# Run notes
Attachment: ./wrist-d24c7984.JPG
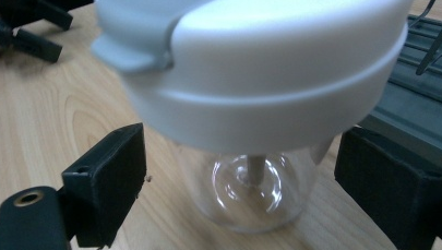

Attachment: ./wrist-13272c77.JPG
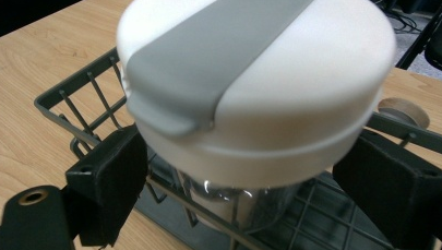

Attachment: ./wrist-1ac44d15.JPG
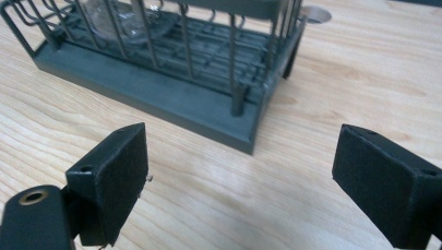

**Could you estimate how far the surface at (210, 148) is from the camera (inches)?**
about 6.7 inches

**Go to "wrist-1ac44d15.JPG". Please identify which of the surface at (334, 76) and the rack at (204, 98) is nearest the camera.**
the rack at (204, 98)

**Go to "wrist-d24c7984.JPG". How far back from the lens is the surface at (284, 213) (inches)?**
about 5.1 inches

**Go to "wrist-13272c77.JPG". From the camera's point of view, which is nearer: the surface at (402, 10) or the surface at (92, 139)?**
the surface at (92, 139)

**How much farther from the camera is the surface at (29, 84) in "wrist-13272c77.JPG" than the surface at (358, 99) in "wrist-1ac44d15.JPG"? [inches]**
3.7 inches

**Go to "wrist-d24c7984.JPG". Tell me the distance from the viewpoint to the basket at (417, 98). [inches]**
about 6.1 inches

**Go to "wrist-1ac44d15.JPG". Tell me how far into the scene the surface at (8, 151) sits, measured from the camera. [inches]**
about 6.7 inches

